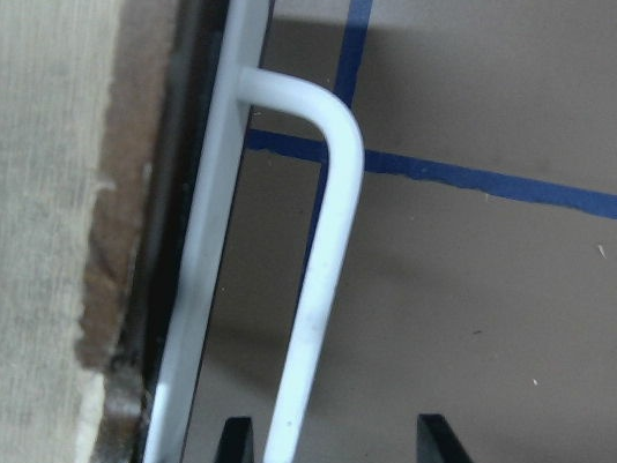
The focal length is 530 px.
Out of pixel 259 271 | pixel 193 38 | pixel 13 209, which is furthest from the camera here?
pixel 259 271

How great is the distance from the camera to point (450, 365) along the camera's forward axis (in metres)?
0.26

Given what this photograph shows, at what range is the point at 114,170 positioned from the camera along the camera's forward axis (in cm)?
12.0

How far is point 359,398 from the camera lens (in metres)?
0.27

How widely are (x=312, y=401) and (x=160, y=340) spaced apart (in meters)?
0.16

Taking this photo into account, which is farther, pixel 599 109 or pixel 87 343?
pixel 599 109

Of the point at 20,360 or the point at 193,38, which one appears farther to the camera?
the point at 20,360

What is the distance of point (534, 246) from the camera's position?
24.0 centimetres

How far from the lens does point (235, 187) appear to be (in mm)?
156

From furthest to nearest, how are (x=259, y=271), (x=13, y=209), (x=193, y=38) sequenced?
(x=259, y=271), (x=13, y=209), (x=193, y=38)

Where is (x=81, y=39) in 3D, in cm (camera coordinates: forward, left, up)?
(12.1, 5.1, 4.3)

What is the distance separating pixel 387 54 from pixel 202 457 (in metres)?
0.23

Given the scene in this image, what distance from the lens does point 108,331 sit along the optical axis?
0.410 feet

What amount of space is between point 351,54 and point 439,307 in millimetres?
125

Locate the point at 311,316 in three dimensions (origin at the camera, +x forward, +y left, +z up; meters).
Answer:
(0.132, -0.001, -0.021)

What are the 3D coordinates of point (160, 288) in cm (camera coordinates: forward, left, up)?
(12.8, 3.6, -1.4)

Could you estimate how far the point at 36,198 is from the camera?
0.442 feet

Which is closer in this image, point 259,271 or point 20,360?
point 20,360

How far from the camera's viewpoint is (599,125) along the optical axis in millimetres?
229

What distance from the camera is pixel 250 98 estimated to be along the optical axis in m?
0.12

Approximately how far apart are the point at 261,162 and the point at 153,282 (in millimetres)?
147

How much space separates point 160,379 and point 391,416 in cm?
16.3

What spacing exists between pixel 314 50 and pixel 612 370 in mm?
199
